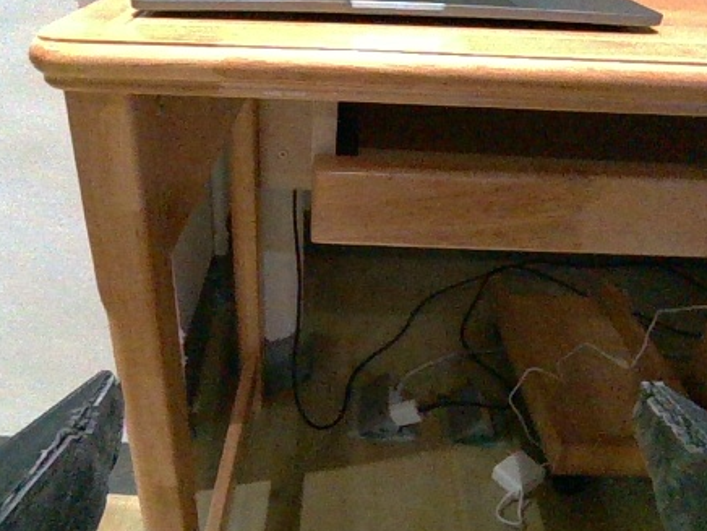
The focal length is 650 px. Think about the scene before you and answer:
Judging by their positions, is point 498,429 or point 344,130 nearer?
point 344,130

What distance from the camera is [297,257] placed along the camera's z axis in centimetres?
105.8

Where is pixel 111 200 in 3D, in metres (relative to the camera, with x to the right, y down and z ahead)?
(-0.140, -0.037, 0.367)

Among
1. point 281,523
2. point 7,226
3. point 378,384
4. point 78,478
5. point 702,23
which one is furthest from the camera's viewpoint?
point 378,384

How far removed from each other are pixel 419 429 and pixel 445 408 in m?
0.08

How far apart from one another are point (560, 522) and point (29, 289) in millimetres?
836

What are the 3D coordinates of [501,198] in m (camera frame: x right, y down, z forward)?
(0.081, -0.036, 0.360)

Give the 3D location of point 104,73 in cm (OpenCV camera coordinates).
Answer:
(-12.3, -9.4, 31.3)

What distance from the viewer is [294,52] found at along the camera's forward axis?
31.2 cm

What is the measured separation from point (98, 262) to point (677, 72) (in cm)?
33.3

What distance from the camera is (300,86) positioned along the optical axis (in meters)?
0.32

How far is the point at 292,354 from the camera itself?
1175 mm

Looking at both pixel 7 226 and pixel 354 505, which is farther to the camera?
pixel 354 505

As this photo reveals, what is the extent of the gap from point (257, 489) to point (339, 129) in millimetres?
800

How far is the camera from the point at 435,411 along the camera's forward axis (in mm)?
1200

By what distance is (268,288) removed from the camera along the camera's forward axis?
109.2cm

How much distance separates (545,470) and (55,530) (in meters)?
1.12

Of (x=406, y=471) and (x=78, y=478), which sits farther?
(x=406, y=471)

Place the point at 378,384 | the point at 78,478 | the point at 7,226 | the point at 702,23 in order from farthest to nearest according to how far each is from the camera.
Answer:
the point at 378,384 → the point at 7,226 → the point at 702,23 → the point at 78,478

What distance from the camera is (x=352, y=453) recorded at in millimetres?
1100

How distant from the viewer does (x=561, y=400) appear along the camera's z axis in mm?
1132

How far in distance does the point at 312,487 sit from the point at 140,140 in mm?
803

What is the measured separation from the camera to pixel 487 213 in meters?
0.36
